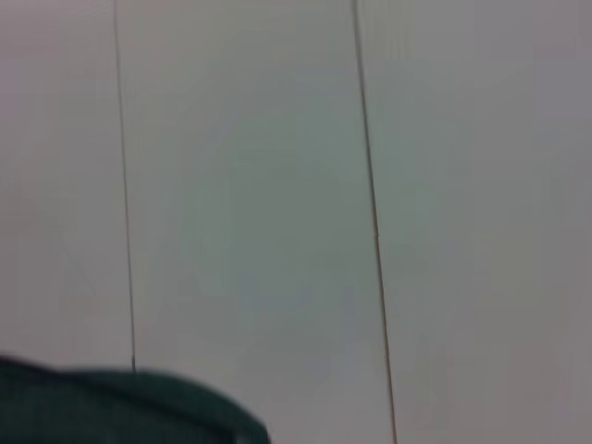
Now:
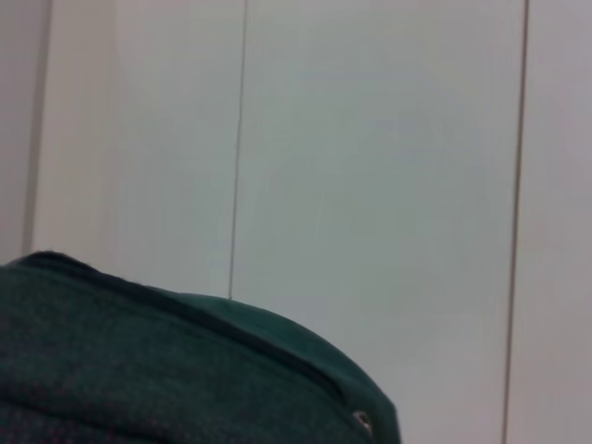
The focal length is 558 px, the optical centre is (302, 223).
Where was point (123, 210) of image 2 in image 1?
[15, 296]
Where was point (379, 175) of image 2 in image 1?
[260, 230]
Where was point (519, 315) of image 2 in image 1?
[392, 337]
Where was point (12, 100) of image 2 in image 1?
out of view
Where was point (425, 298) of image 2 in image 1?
[314, 335]
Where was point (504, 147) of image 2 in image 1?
[358, 194]
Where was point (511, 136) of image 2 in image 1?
[361, 185]
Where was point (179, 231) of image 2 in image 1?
[77, 309]
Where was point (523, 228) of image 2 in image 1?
[383, 261]
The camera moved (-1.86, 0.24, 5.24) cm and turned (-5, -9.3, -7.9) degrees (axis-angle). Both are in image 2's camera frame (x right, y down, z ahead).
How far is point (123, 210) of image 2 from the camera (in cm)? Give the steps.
Match in image 1: (15, 296)
Lens distortion: small
With the camera's turn undone = (15, 296) rotated by (5, 9.3, 7.9) degrees = (119, 213)
Shift in x = 119 − 123 = -4 px, too small to triangulate
Depth by eye ≈ 87.3 cm
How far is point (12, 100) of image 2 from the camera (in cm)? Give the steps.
Match in image 1: out of view, so can't triangulate
Depth by eye ≈ 112.9 cm
